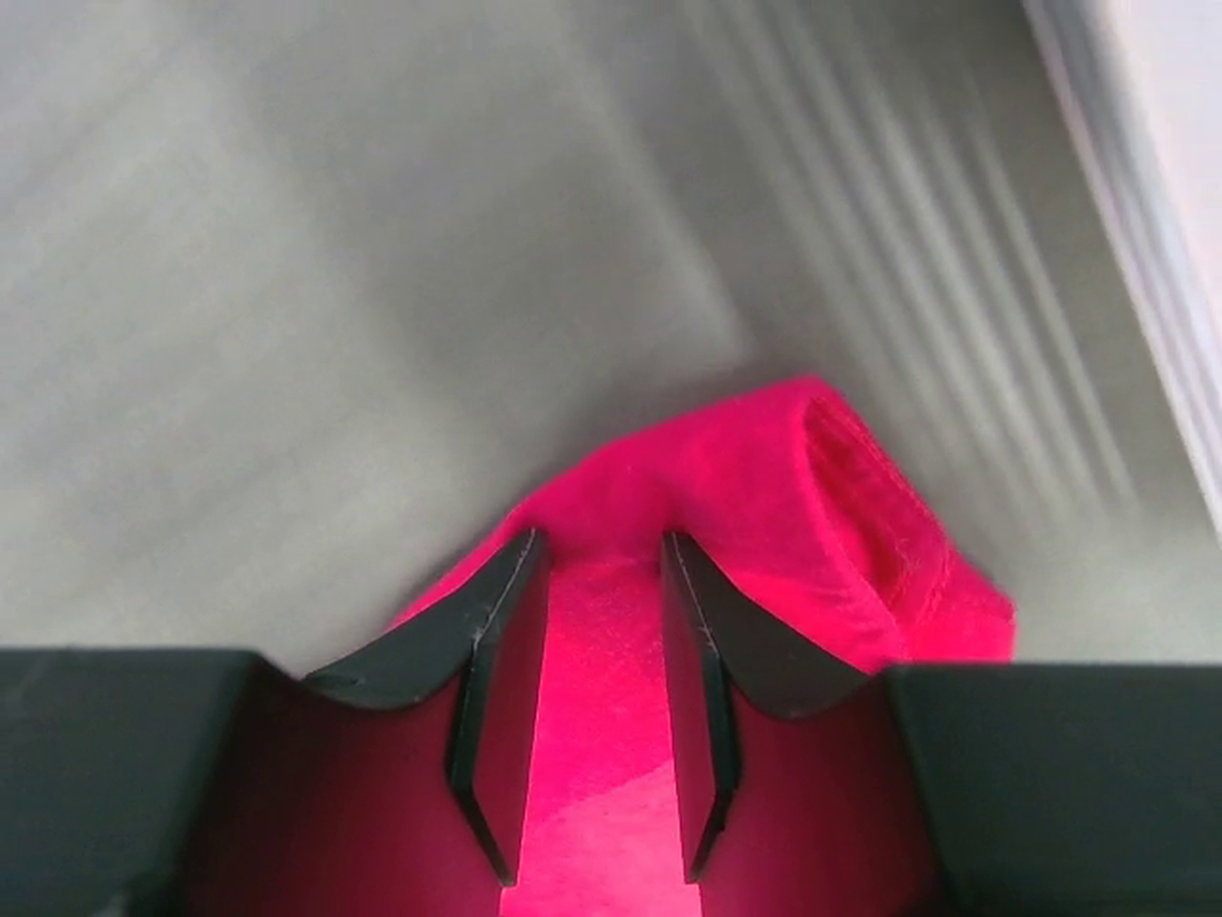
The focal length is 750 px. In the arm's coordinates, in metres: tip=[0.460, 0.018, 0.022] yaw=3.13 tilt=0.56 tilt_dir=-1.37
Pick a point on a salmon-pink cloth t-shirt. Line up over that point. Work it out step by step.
Salmon-pink cloth t-shirt: at (774, 476)
Spot straight below the gripper: (599, 547)
Offset right in the picture ≈ 0.032 m
Offset up in the picture ≈ 0.019 m
Picture right, in the arm's axes = (cos(yaw), sin(yaw)) = (cos(3.13), sin(3.13)) = (-1.000, 0.012)
Picture up, in the arm's axes = (-sin(yaw), cos(yaw)) = (-0.012, -1.000)
Move = offset right * picture right + offset up * picture up = 0.032 * (-1.000, 0.012) + 0.019 * (-0.012, -1.000) = (-0.032, -0.019) m
New position = tip + move = (0.460, 0.018) + (-0.032, -0.019) = (0.428, -0.001) m
Length of the move = sqrt((-0.032)^2 + (-0.019)^2) = 0.037 m
Lined up before the move (within 0.02 m)? 0.037 >= 0.02, so no
